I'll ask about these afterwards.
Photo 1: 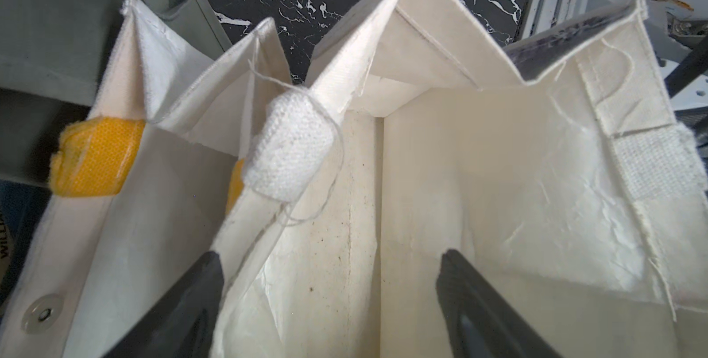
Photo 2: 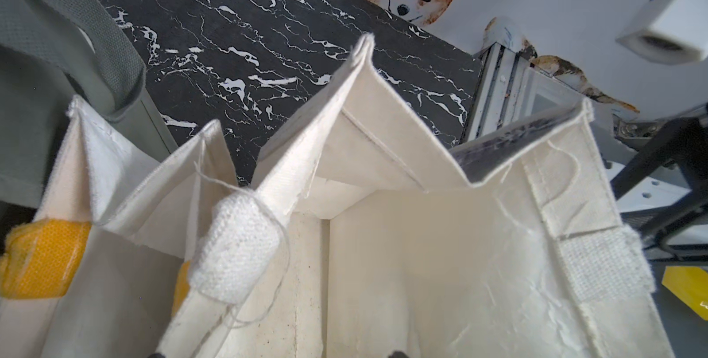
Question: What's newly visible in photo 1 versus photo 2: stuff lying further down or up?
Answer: down

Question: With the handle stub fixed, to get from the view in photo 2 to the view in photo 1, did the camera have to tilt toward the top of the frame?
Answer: no

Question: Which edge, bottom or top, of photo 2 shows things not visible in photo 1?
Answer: top

